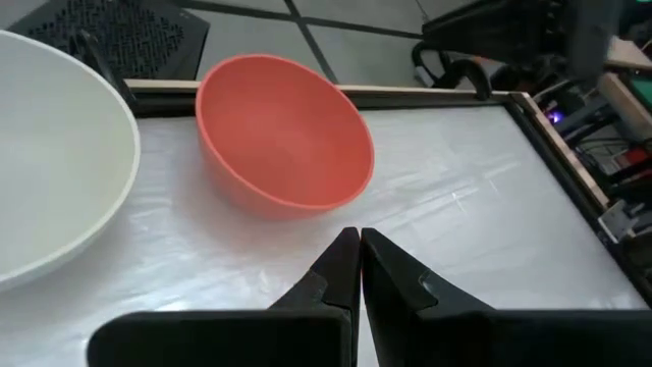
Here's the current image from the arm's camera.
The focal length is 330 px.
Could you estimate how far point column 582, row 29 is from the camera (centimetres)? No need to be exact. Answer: The depth is 21 centimetres.
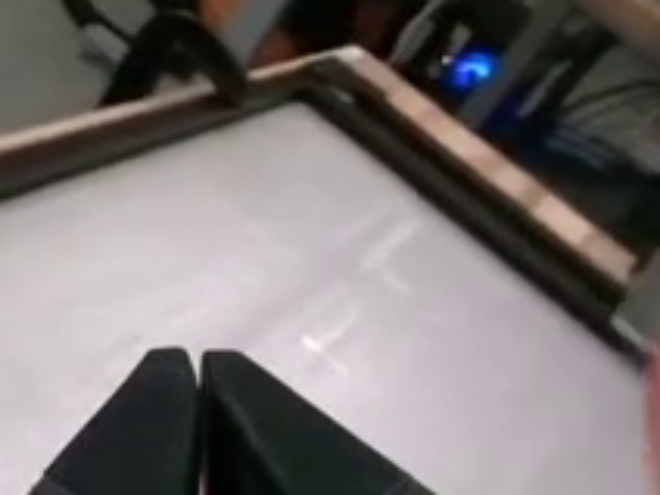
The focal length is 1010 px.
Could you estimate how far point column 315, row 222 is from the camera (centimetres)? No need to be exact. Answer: The depth is 69 centimetres.
